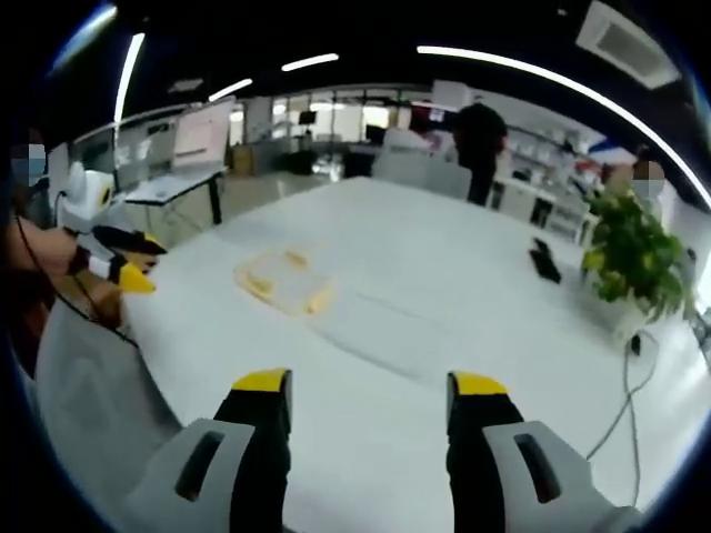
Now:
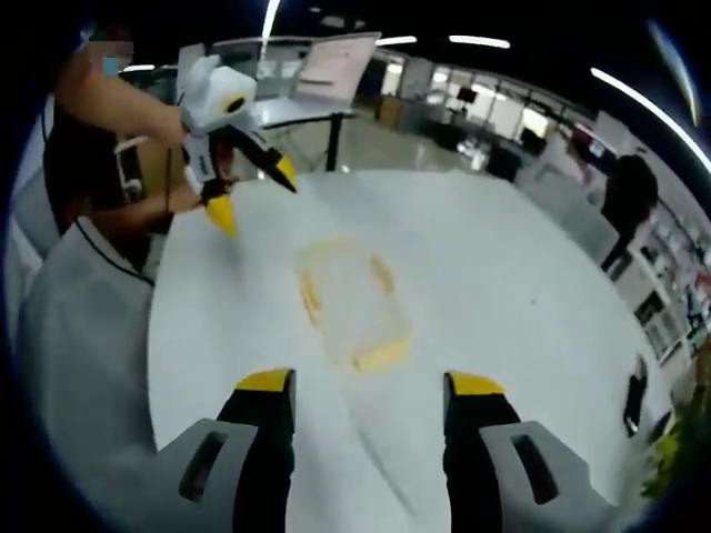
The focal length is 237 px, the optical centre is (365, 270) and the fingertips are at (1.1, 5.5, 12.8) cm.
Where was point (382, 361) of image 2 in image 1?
[323, 303]
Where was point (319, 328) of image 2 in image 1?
[273, 304]
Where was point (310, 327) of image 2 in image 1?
[267, 306]
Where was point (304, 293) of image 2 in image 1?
[252, 289]
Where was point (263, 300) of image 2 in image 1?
[225, 307]
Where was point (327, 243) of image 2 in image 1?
[248, 261]
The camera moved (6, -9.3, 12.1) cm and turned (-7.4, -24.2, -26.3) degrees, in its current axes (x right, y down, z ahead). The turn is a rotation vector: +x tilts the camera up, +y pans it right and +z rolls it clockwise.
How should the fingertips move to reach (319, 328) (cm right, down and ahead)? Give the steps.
Match in image 1: (273, 304)
Lens distortion: small
Without the rotation = (273, 304) rotated by (7.4, 24.2, 26.3) degrees = (376, 253)
Shift in y = 253 − 328 = -75 px
Pixels from centre = 253 − 270 = -17 px
Depth = (focal length × move down − pixels from centre × move ahead) / shift = (237 × (-9.3) − (-17) × 12.1) / (-75) = (-2204.1 − (-205.7)) / (-75) = -1998.4 / (-75) = 26.6 cm
Right of the camera ≈ -5.3 cm
Down from the camera ≈ 6.7 cm
From the fingertips = (right, down, depth) − fingertips = (-5.3, 6.7, 26.6) − (1.1, 5.5, 12.8) = (-6.4, 1.2, 13.8) cm
Between the fingers? no
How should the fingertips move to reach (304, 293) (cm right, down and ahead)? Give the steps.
Match in image 1: (252, 289)
Lens distortion: too large to triangulate
Estimated depth ≈ 28.8 cm
Right of the camera ≈ -7.5 cm
Down from the camera ≈ 3.0 cm
From the fingertips = (right, down, depth) − fingertips = (-7.5, 3.0, 28.8) − (1.1, 5.5, 12.8) = (-8.6, -2.5, 16.0) cm
Between the fingers? no
